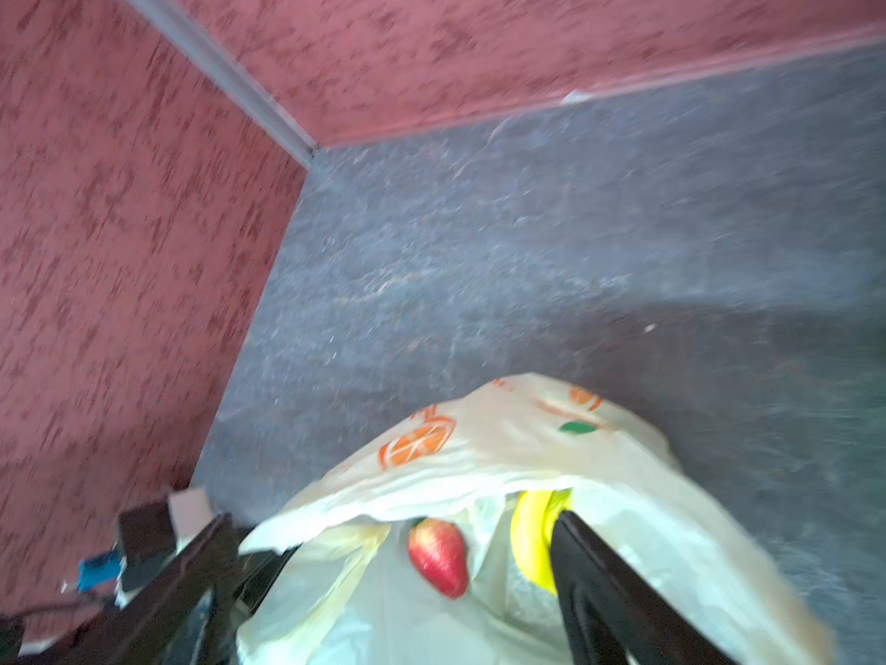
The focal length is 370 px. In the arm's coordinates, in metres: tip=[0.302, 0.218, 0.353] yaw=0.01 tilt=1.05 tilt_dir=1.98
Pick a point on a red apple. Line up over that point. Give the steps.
Red apple: pixel (437, 543)
Where the gripper would land: (590, 522)
Offset right in the picture ≈ -0.134 m
Offset up in the picture ≈ -0.017 m
Picture right, in the arm's axes = (cos(yaw), sin(yaw)) = (cos(0.01), sin(0.01)) = (1.000, 0.010)
Picture up, in the arm's axes = (-sin(yaw), cos(yaw)) = (-0.010, 1.000)
Move = offset right · picture right + offset up · picture up = -0.134 · (1.000, 0.010) + (-0.017) · (-0.010, 1.000) = (-0.134, -0.018) m
Goal = tip + move = (0.302, 0.218) + (-0.134, -0.018) = (0.168, 0.200) m
Length of the move = √((-0.134)² + (-0.018)²) = 0.135 m
Lined up to begin with (within 0.02 m)? 0.135 ≥ 0.02, so no
